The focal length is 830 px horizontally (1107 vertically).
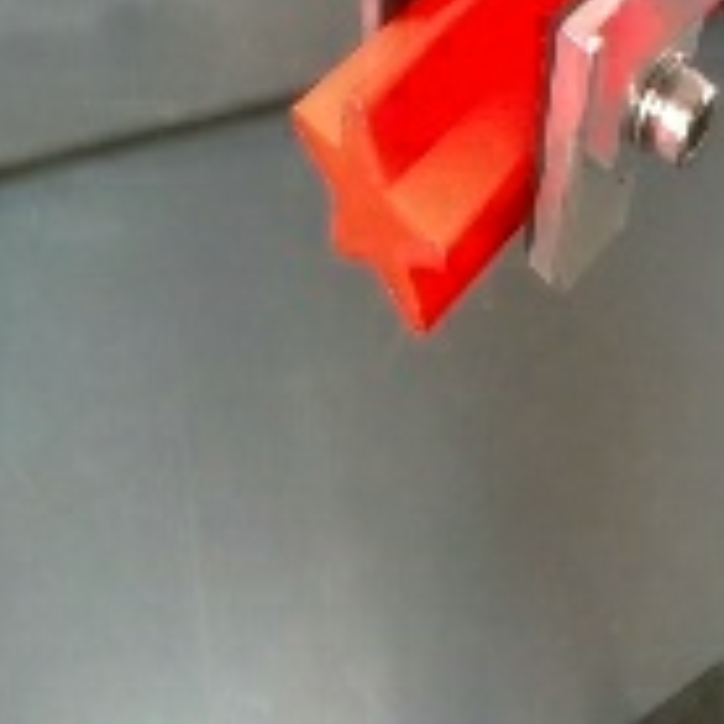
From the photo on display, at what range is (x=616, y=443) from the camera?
25.7 centimetres

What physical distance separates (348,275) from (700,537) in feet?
0.441

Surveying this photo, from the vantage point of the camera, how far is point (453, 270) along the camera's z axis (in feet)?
0.419

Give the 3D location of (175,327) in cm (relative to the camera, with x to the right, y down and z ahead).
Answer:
(-6.4, -0.9, 29.1)

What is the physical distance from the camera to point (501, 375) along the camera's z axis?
27.1cm

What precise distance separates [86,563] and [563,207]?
0.610 feet

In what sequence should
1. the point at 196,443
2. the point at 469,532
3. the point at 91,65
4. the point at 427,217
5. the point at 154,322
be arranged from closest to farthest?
the point at 427,217 < the point at 469,532 < the point at 196,443 < the point at 154,322 < the point at 91,65

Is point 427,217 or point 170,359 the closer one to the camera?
point 427,217

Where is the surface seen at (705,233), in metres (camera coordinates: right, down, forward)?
(0.125, -0.035, 0.288)

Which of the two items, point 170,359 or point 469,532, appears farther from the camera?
point 170,359

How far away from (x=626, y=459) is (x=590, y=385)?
23 millimetres

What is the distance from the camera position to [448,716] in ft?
0.745

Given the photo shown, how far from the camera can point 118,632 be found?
9.72 inches

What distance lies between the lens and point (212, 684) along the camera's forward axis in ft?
0.780

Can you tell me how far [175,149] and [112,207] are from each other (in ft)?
0.098

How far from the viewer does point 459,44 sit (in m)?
0.135

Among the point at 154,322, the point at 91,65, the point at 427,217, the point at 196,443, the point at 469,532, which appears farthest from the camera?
the point at 91,65

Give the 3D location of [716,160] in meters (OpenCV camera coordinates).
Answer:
(0.136, -0.058, 0.302)

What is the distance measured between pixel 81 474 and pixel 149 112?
111 millimetres

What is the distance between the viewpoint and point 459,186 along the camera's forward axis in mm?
129

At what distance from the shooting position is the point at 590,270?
286 mm

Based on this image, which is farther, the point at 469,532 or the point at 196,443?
the point at 196,443

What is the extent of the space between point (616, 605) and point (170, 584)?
0.131 metres
